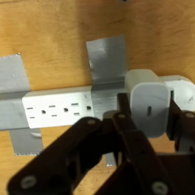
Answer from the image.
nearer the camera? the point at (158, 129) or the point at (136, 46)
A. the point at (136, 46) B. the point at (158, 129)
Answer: B
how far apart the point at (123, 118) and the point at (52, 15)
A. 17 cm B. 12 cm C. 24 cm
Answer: A
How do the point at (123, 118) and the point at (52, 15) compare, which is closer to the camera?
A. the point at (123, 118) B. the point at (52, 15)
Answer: A
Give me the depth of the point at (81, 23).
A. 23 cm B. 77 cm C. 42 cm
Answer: A
